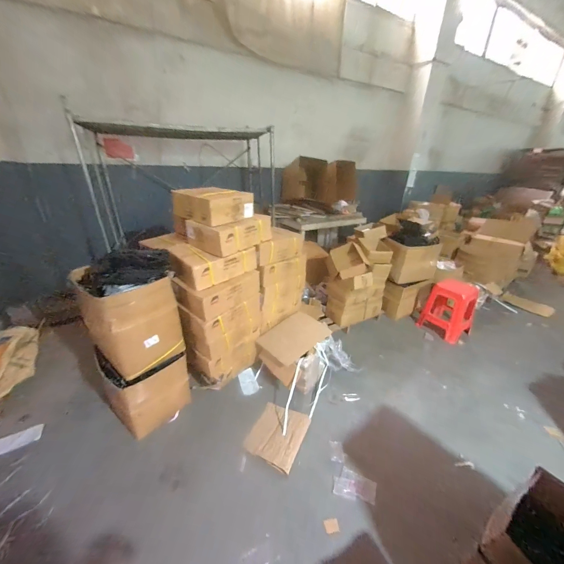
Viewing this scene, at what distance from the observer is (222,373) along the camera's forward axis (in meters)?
1.710

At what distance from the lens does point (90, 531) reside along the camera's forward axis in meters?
1.131

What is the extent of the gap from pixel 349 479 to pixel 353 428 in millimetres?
471

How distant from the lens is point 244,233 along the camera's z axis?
1580 millimetres

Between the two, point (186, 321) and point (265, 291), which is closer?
point (186, 321)

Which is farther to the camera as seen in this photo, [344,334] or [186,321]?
[344,334]

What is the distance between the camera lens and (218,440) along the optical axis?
1726mm

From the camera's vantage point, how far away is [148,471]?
1.382m

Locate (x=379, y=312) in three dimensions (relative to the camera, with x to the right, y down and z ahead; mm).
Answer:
(1025, 321, 2630)

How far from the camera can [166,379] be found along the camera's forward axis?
61.73 inches

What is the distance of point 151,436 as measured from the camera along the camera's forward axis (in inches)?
61.05

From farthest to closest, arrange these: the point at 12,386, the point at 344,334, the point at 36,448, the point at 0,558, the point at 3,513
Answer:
1. the point at 344,334
2. the point at 12,386
3. the point at 36,448
4. the point at 3,513
5. the point at 0,558

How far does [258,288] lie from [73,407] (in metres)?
1.454

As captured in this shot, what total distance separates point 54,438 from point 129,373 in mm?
682

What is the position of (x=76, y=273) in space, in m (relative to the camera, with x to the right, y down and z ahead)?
(-1.177, -0.048, 1.431)

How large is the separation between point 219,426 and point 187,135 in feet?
8.233

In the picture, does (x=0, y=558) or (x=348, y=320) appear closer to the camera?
(x=0, y=558)

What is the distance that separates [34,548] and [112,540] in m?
0.326

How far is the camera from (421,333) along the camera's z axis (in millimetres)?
2453

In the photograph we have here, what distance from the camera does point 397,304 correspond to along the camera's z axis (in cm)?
262.4

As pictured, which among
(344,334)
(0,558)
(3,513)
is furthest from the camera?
(344,334)

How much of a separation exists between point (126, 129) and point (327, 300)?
240.8 cm

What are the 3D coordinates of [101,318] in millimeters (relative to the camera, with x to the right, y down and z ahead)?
(-884, 177, 1227)
